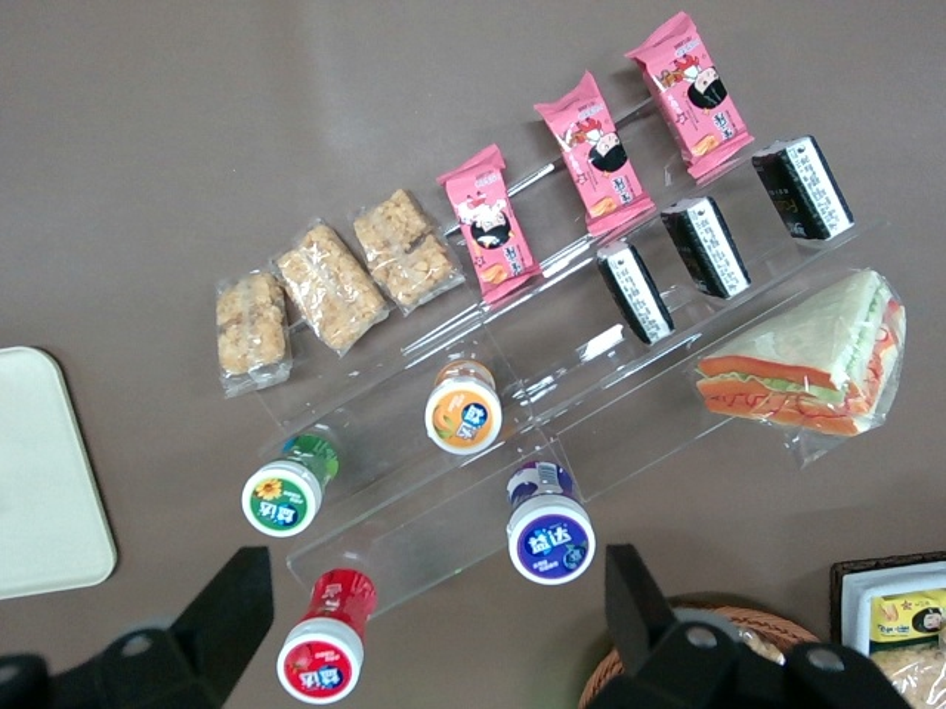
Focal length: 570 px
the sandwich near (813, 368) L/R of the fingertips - right
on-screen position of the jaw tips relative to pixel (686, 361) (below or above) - below
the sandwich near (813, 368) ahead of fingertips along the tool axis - 0.18 meters
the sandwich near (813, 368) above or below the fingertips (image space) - above
